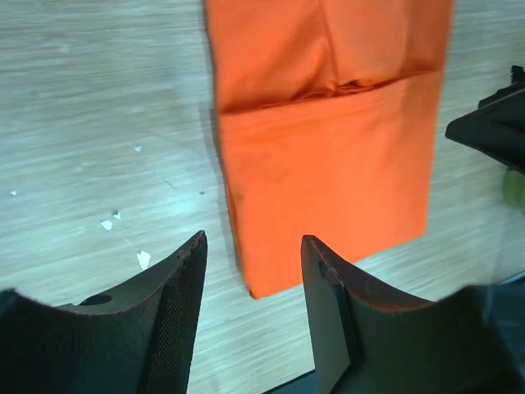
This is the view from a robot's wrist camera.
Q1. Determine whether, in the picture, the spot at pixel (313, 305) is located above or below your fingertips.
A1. below

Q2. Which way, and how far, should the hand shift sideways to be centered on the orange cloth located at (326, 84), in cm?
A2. right 5.2 cm

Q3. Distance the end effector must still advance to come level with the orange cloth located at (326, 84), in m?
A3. about 0.137 m

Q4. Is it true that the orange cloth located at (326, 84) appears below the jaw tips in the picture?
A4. no

